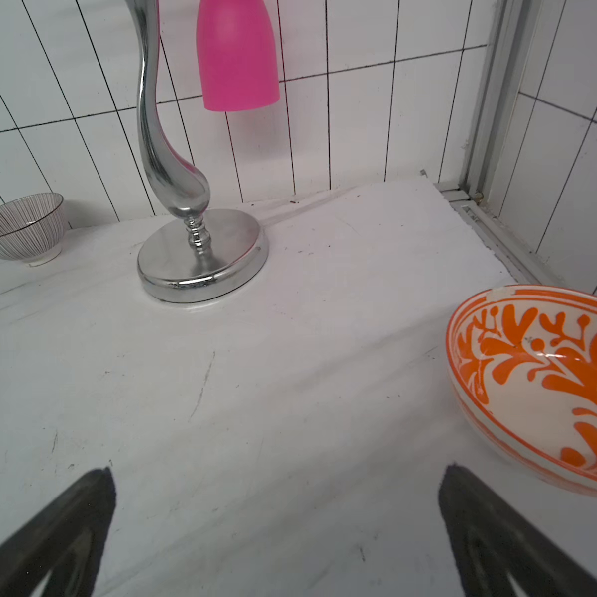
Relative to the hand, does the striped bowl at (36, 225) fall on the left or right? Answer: left
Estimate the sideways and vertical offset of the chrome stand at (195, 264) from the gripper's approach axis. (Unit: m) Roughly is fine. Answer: 0.09 m to the left, then 0.04 m down
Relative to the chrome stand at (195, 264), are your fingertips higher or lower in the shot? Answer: lower
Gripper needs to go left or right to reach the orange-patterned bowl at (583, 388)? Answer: right
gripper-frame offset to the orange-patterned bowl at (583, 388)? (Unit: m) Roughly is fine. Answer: 0.19 m to the right, then 0.05 m down, then 0.10 m forward
